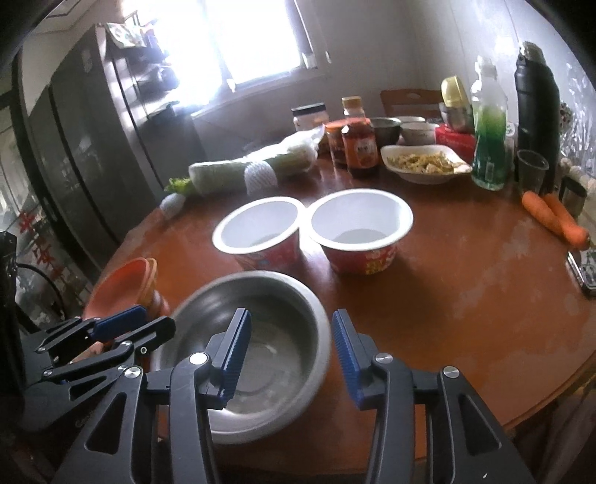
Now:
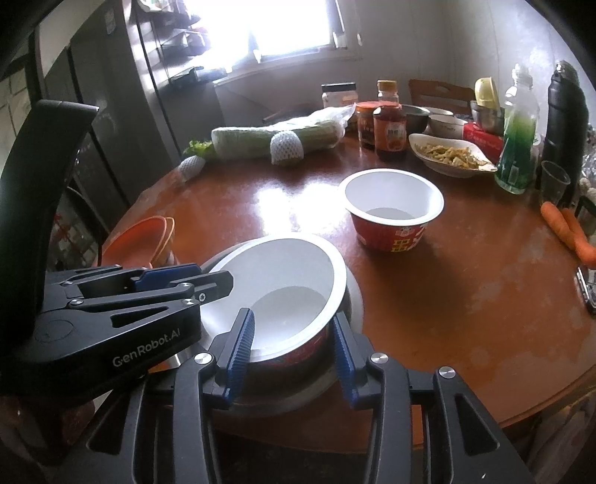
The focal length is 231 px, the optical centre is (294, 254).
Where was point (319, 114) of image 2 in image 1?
[290, 140]
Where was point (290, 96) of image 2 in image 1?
[266, 122]
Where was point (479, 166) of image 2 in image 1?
[454, 169]
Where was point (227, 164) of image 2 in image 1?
[206, 198]
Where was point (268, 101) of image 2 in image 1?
[246, 130]
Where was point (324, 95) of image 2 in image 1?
[295, 119]
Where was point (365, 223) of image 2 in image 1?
[333, 251]
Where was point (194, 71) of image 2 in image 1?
[170, 106]
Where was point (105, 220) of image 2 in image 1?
[97, 260]
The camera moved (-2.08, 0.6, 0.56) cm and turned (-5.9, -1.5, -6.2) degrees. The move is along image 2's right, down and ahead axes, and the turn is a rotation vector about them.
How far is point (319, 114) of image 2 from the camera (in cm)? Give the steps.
Same point in image 1: (290, 140)
Lens distortion: too large to triangulate
Depth by eye ≈ 40.2 cm
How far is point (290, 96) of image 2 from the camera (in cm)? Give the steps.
Same point in image 1: (266, 122)
Lens distortion: too large to triangulate
Depth by eye ≈ 115.4 cm
